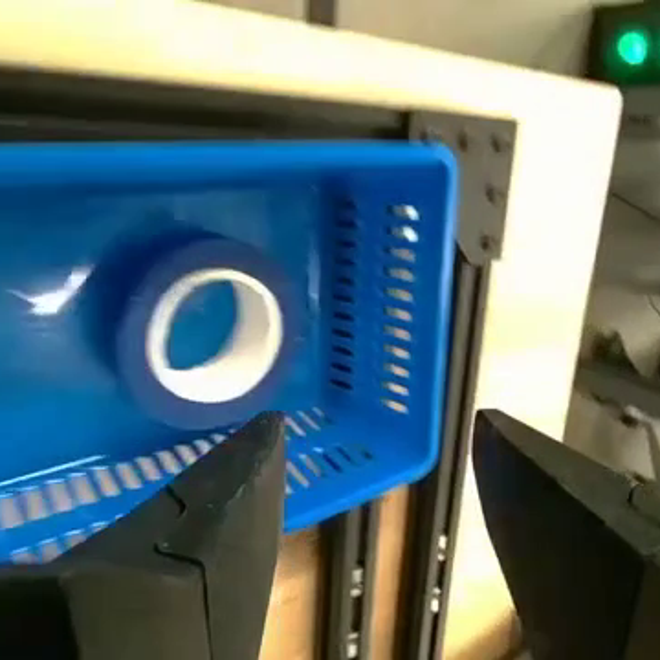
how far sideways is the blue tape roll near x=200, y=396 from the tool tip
5.2 centimeters left
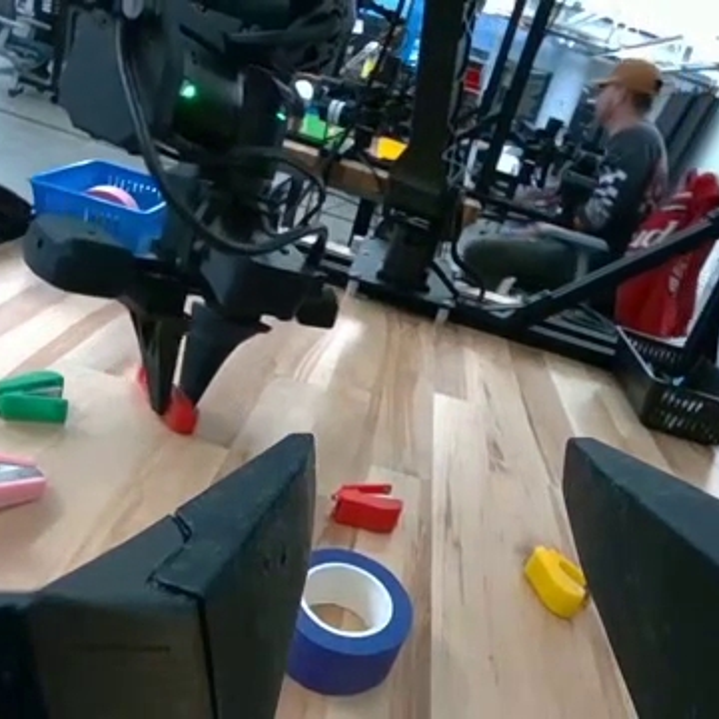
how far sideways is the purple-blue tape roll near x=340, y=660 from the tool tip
3.1 centimeters left
